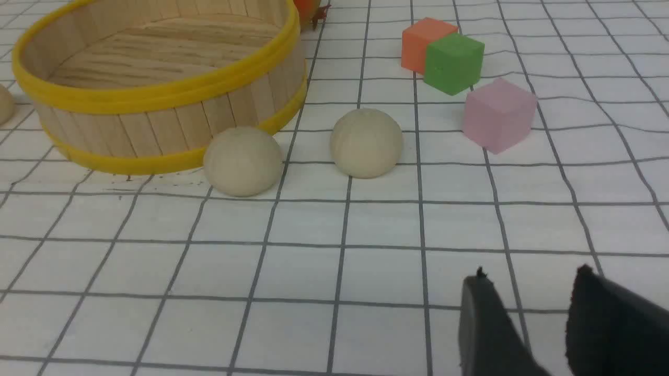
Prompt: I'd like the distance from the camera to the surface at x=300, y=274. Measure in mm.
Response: 278 mm or so.

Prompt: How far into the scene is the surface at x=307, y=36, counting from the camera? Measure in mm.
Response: Somewhere near 504 mm.

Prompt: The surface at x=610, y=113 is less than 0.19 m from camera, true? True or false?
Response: False

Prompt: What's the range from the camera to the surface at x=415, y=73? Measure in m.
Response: It's 0.435 m away.

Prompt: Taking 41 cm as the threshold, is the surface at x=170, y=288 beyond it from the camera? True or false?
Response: False

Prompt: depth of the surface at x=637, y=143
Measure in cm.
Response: That's 34.4 cm.

